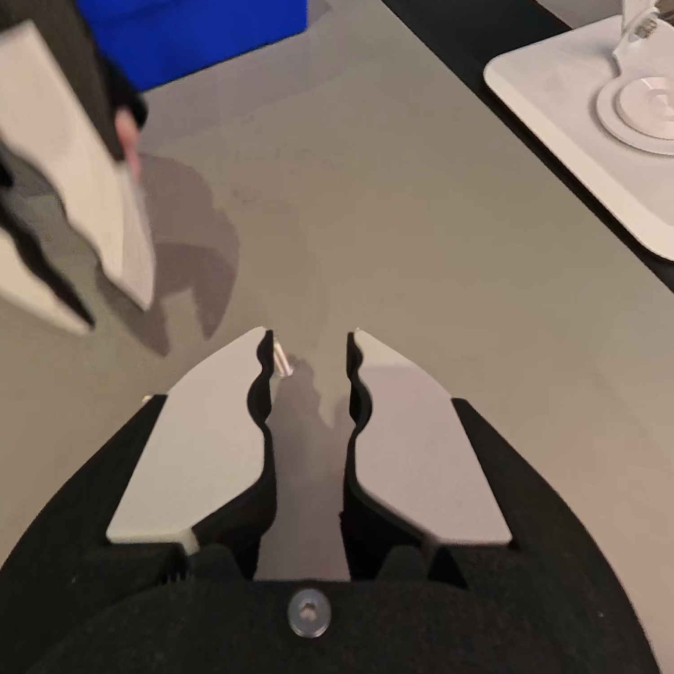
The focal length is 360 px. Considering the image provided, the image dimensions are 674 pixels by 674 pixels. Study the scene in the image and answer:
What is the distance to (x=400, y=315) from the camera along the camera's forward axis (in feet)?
0.75

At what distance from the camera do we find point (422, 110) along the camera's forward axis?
0.31m

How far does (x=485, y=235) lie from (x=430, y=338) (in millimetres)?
88

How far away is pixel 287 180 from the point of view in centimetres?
27.9

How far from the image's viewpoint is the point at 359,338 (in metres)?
0.12

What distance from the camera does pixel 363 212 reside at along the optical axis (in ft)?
0.87

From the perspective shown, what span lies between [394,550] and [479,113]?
340mm

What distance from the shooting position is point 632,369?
213mm

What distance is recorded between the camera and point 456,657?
4.3 centimetres

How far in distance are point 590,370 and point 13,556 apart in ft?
0.82

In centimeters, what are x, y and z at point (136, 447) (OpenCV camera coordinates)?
(-4.4, 2.4, 7.3)

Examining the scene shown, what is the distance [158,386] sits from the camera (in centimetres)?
20.8

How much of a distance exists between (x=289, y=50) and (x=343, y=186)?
6.91 inches

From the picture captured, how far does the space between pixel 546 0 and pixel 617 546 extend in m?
0.46

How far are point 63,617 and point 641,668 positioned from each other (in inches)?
3.09

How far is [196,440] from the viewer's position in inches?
3.00

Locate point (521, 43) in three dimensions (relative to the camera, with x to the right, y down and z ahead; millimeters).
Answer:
(157, -251, 343)

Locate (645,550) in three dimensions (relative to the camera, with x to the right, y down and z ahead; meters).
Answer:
(0.143, 0.101, 0.173)
